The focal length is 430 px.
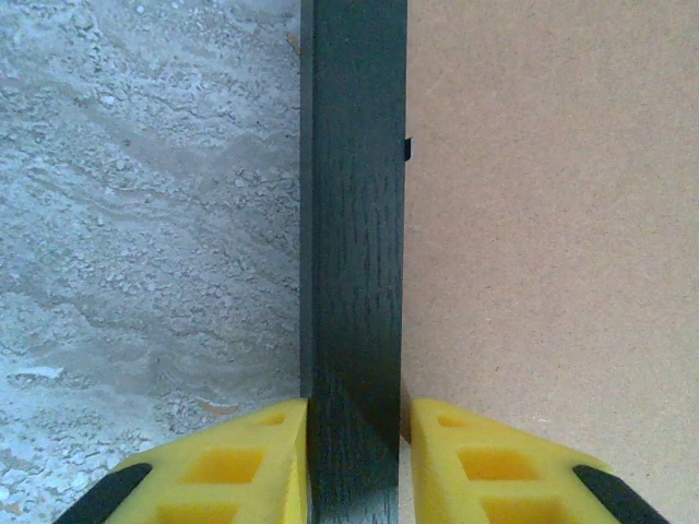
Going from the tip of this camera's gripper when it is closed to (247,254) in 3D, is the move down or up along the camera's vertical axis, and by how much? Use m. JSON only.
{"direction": "up", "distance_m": 0.037}

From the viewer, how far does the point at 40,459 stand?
0.314 feet

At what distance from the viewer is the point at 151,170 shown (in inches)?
3.75

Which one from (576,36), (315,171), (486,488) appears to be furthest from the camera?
(576,36)

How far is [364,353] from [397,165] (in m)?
0.04

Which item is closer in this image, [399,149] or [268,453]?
[268,453]

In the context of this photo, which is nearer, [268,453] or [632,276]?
[268,453]

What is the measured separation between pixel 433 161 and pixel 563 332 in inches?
2.47

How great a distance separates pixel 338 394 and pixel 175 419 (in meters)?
0.04

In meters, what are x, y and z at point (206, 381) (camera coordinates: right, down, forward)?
(-0.035, 0.028, 0.101)

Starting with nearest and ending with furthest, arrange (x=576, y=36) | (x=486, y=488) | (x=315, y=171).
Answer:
(x=486, y=488) → (x=315, y=171) → (x=576, y=36)

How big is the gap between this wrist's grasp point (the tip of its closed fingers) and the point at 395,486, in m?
0.02

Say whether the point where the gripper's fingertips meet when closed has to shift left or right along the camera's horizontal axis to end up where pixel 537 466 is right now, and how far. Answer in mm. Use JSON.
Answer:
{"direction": "right", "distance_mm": 26}

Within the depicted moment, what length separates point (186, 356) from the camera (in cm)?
10.0

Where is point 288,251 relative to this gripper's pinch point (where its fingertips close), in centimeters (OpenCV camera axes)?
(-1.7, -3.8, 1.1)

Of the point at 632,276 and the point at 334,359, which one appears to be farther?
the point at 632,276

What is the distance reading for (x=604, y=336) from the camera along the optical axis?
0.415 feet

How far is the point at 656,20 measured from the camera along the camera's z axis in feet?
0.40

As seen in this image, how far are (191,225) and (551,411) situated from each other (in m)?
0.11

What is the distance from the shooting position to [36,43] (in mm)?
88

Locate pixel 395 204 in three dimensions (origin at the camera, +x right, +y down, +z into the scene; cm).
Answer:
(0.9, -1.2, 9.0)

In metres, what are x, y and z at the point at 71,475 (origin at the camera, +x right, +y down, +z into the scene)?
(-0.065, 0.049, 0.097)

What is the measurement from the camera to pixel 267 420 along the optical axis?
80 millimetres

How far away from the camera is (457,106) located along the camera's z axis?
0.11 metres

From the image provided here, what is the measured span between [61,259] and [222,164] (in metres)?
0.04

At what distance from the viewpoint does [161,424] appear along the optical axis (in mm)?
100

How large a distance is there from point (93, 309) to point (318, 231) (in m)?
0.05
